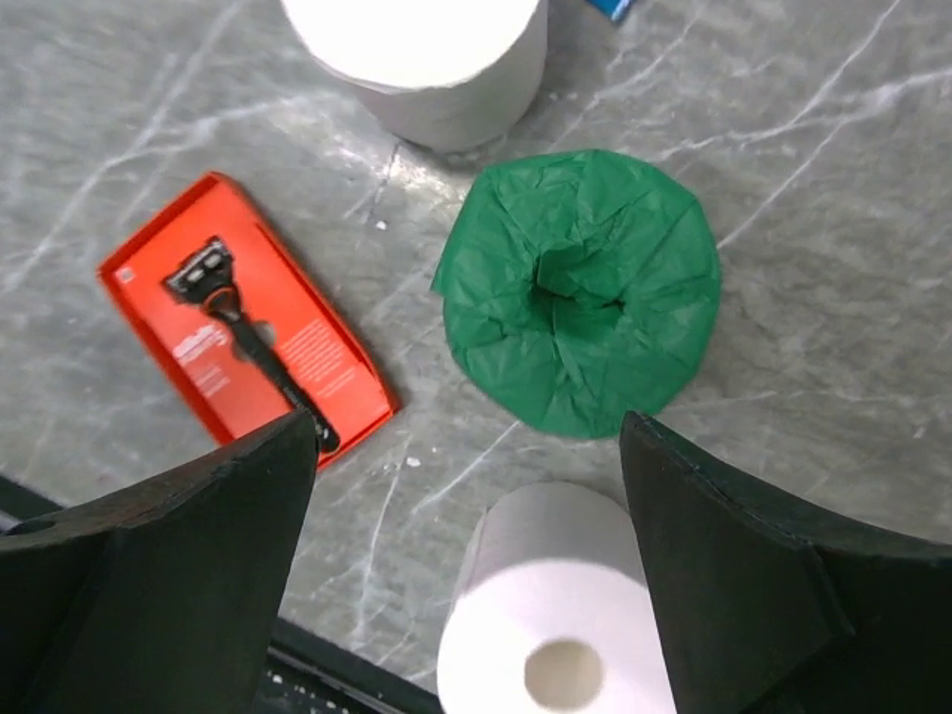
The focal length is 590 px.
- Set the gripper width for the green-wrapped paper towel roll near (576, 281): how wide is it in centimetres? Digits only.
= 10.7
- What's the distance between the white roll near (551, 631) and the green-wrapped paper towel roll near (576, 281) in centimetres? Digits only.
= 15.0
